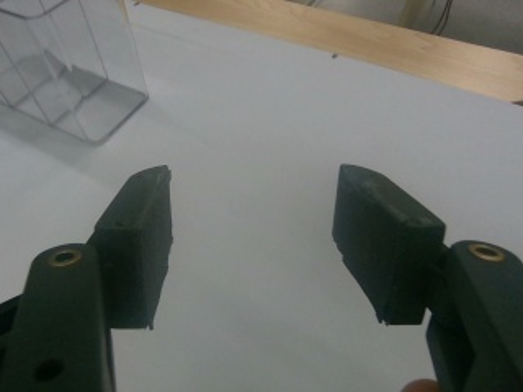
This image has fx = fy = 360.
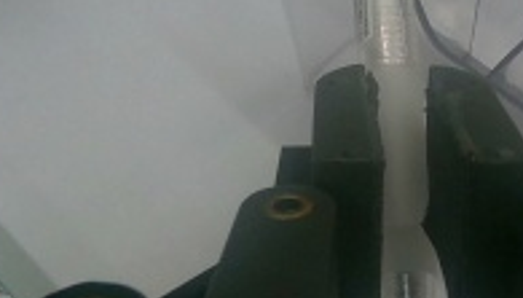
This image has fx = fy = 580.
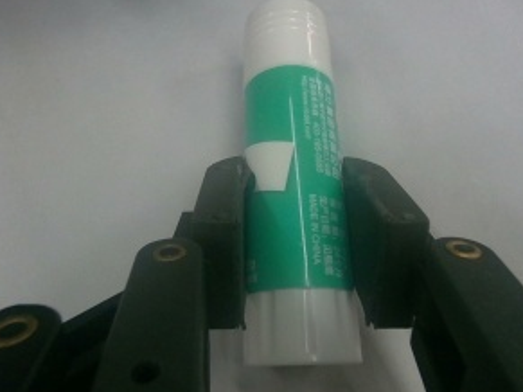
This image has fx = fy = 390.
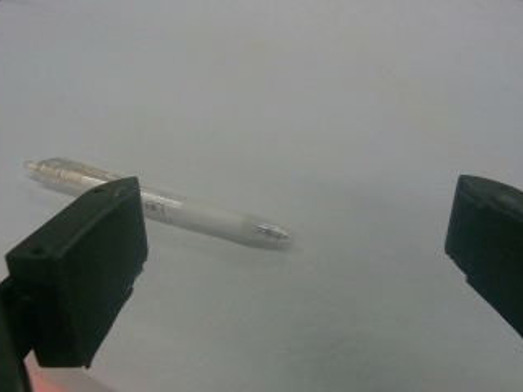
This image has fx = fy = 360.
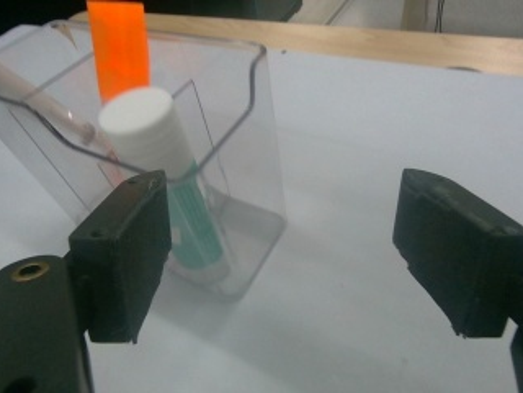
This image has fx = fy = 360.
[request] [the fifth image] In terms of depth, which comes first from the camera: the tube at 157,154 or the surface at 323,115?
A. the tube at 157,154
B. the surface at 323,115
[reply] A.
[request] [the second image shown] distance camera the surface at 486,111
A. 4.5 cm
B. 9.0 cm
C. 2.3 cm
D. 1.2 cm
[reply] B.
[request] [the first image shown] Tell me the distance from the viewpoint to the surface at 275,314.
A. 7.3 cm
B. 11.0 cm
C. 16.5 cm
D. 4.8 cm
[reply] C.
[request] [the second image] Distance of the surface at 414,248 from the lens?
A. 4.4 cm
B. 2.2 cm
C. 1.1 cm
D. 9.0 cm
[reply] D.
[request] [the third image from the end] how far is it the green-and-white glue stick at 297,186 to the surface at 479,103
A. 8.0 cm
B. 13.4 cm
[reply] A.
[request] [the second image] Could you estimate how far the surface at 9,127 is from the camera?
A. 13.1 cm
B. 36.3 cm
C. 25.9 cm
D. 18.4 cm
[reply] C.
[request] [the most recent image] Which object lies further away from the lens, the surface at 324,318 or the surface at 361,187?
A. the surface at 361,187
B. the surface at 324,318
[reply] A.
